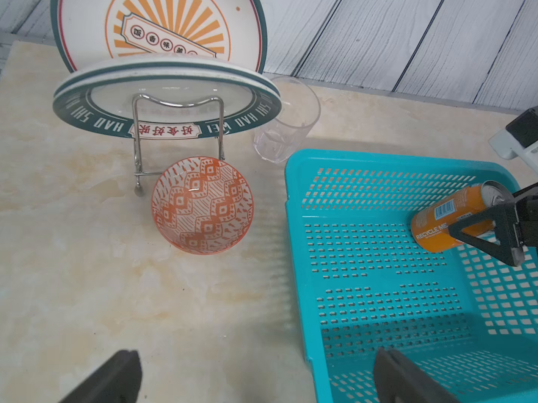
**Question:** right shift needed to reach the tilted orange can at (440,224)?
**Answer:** yes

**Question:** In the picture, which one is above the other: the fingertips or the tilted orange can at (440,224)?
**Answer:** the tilted orange can at (440,224)

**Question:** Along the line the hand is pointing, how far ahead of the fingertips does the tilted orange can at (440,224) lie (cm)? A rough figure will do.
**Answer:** 25 centimeters

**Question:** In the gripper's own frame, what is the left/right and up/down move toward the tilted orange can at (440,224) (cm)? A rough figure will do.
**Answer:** 27 centimeters right; 9 centimeters down

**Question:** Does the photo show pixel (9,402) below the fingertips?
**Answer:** yes

